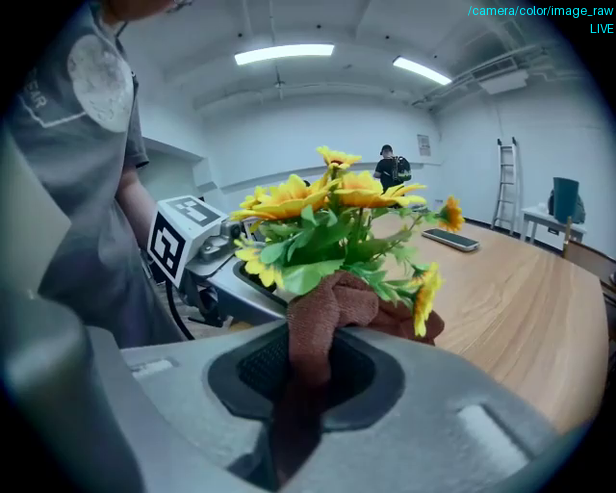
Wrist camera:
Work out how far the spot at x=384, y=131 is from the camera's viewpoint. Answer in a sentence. The camera is separated from the spot at x=384, y=131 by 2.56 m.
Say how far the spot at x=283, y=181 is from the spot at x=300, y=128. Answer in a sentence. Measured point to point, the spot at x=283, y=181 and the spot at x=300, y=128 are 1.13 m apart.
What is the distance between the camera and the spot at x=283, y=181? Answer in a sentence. Measured from the camera, the spot at x=283, y=181 is 2.80 m away.
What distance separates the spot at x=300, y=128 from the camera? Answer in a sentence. The z-distance from the camera to the spot at x=300, y=128 is 2.43 m.
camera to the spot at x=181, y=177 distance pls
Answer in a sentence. The z-distance from the camera to the spot at x=181, y=177 is 2.37 m.
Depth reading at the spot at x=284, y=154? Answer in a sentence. The distance from the camera to the spot at x=284, y=154 is 2.58 m.
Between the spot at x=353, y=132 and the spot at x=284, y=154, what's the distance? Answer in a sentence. From the spot at x=353, y=132 to the spot at x=284, y=154 it is 1.55 m.
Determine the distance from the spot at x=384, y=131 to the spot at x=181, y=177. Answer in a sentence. The estimated distance from the spot at x=181, y=177 to the spot at x=384, y=131 is 4.62 m.
